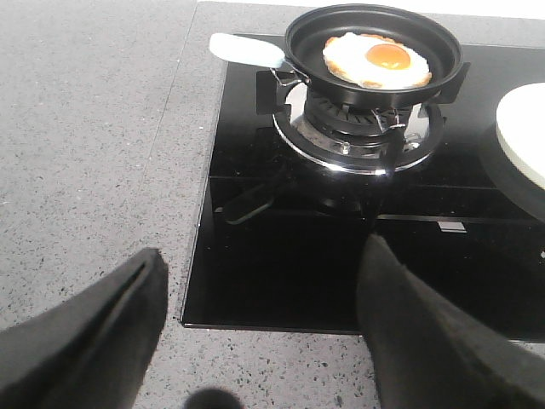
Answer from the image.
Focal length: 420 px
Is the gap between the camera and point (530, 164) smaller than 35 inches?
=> yes
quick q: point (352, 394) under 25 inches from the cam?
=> yes
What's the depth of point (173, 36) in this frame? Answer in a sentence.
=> The scene depth at point (173, 36) is 22.3 inches.
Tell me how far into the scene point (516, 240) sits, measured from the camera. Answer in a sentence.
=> The distance from the camera to point (516, 240) is 13.9 inches.
